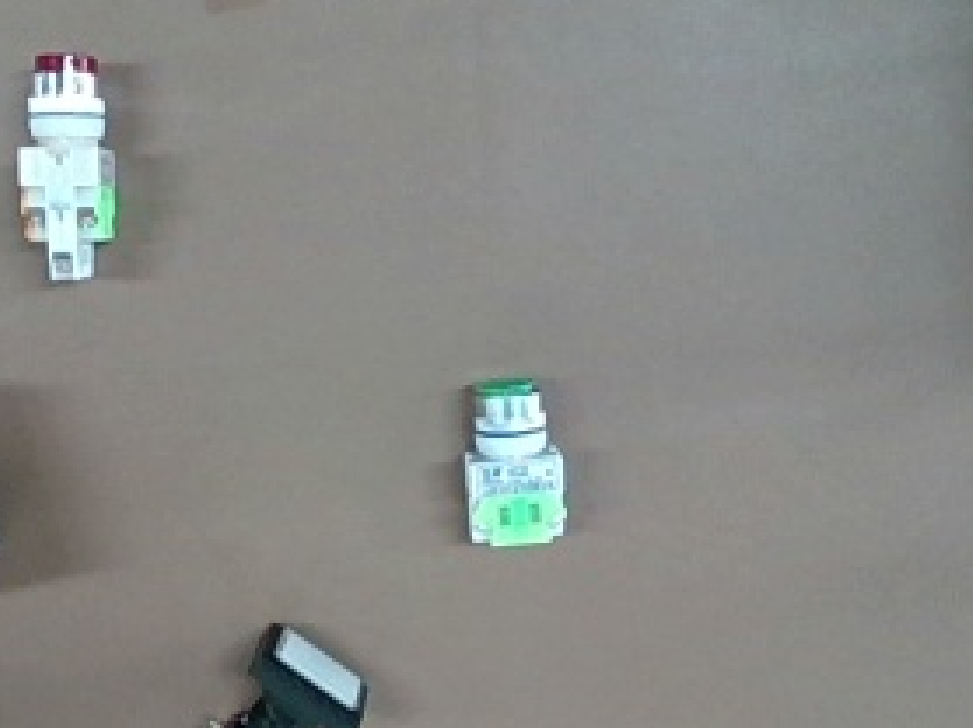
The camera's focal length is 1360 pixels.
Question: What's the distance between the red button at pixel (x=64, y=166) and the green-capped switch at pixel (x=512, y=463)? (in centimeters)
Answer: Around 20 cm.

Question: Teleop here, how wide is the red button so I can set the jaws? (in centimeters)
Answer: Around 4 cm.

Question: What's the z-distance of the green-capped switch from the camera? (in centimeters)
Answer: Around 53 cm.

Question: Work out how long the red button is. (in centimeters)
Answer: Around 8 cm.

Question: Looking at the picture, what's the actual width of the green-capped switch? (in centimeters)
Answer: Around 4 cm.

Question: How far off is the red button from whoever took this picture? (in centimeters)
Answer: Around 50 cm.

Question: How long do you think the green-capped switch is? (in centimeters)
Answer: Around 6 cm.

